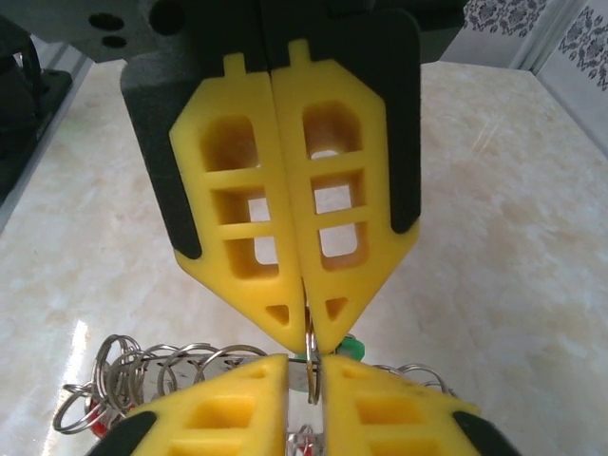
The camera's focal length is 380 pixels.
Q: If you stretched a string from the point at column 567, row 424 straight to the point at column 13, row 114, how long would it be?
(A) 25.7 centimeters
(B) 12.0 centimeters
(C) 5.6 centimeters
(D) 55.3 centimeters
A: D
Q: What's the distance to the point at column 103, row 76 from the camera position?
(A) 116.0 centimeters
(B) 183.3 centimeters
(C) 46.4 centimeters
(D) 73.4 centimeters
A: C
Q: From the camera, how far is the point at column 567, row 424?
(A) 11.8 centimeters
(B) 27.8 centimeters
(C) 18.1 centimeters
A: B
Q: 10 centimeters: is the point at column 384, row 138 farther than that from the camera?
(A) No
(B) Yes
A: A
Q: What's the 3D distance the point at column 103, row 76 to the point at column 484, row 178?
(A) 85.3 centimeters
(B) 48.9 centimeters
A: B
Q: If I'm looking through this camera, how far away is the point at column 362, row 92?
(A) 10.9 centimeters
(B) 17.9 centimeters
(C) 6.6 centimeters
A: C
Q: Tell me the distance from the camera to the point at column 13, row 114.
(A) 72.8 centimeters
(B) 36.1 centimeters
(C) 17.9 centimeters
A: B
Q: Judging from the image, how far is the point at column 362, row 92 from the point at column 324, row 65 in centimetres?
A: 0.8 centimeters.
